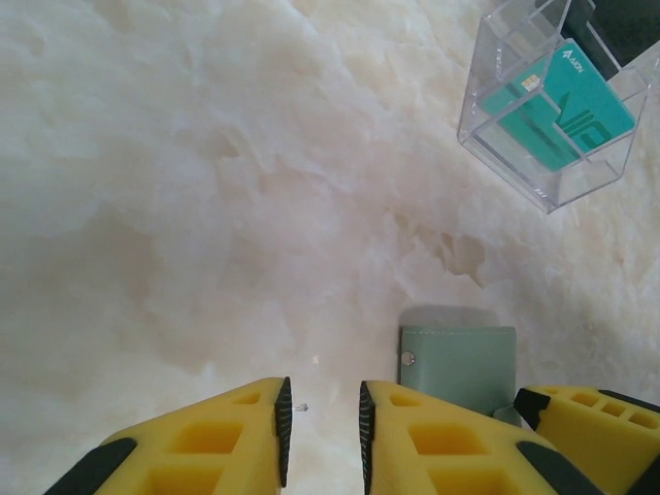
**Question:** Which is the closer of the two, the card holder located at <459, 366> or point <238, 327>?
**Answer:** point <238, 327>

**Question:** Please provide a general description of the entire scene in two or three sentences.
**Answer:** The photo looks down on a pale, marble-patterned surface, with yellow and black gripper parts along the bottom edge. A clear plastic organizer holding a teal card stands in the upper right. A grey-green, wallet-like item lies near the lower right, partly hidden by the gripper.

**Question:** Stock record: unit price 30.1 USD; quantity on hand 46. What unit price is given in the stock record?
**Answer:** The unit price given in the stock record is 30.1 USD.

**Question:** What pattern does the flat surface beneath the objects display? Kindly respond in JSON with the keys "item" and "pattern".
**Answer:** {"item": "flat surface", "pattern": "marble-like"}

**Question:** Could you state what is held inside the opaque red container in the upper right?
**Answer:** The container in the upper right is clear and colourless rather than opaque red, and it holds a teal card.

